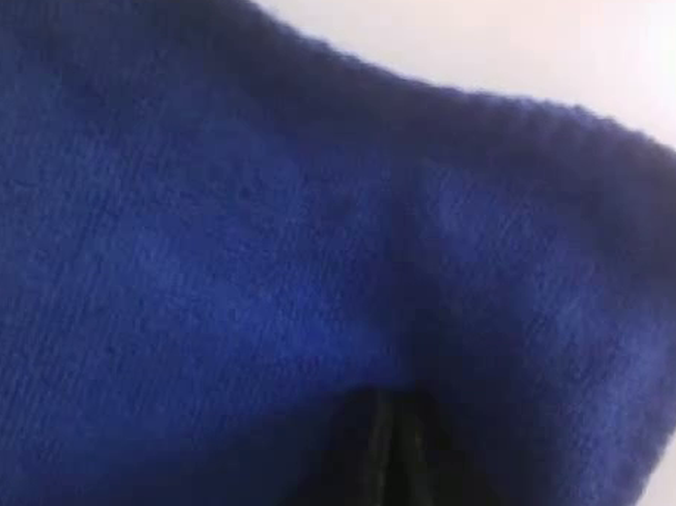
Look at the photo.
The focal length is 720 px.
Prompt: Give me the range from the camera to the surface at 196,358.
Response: 0.108 m.

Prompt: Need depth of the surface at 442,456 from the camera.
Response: 0.092 m.

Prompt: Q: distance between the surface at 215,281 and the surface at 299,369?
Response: 0.018 m.

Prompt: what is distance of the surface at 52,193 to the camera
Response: 0.105 m.

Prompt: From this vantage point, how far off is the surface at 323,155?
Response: 0.111 m.

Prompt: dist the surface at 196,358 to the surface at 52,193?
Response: 0.031 m.

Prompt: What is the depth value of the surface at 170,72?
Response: 0.108 m.

